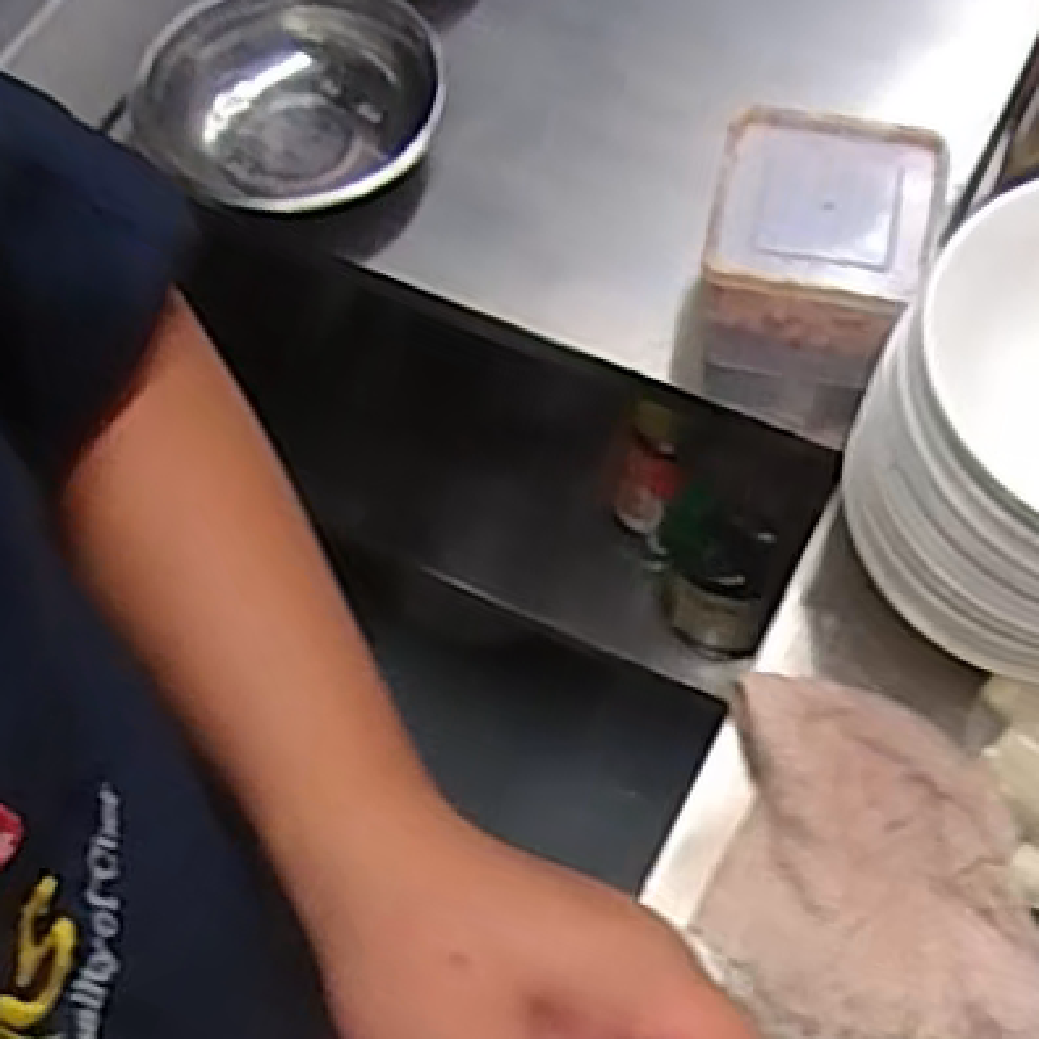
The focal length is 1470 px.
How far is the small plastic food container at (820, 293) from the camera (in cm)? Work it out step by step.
Edge pixels: (850, 119), (784, 427)
Physical size ≈ 17.1 cm
Apparent size = √((850 − 784)² + (427 − 119)²) = 315 px
Distance from the camera = focal length × physical size ÷ apparent size = 1470 × 17.1 ÷ 315 = 79.8 cm
